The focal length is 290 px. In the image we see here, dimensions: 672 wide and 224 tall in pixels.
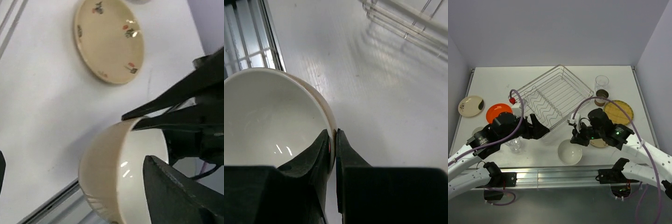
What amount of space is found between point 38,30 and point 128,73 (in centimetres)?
17.4

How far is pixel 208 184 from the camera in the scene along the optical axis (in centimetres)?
65.2

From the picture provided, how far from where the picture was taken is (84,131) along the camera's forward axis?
435mm

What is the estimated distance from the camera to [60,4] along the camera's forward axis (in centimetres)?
43.4

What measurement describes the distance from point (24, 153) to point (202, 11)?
568 millimetres

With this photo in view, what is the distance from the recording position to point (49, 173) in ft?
1.261

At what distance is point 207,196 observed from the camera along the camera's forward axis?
0.306 ft

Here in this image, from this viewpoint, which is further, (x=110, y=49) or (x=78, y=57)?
(x=110, y=49)

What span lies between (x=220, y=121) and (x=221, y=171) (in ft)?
1.704

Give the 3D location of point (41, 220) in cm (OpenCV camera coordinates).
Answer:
(-9.1, 14.2, 36.5)

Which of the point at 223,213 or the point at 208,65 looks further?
the point at 208,65

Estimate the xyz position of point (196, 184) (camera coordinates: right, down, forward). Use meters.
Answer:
(0.029, 0.026, 0.104)

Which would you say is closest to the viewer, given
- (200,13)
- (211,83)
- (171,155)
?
(211,83)

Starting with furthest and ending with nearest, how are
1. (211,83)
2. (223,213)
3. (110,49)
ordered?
1. (110,49)
2. (211,83)
3. (223,213)

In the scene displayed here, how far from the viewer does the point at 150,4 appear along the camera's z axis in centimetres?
59.1

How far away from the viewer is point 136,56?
527 mm

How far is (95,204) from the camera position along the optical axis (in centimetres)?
26.3

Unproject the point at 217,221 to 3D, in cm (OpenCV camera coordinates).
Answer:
(2.5, 2.7, 7.2)

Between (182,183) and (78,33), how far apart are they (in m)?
0.374

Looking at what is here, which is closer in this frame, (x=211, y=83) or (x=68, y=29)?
(x=211, y=83)

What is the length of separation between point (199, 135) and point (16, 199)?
0.315m

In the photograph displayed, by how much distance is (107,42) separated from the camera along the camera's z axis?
0.489 m

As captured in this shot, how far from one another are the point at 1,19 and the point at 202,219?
36.1cm
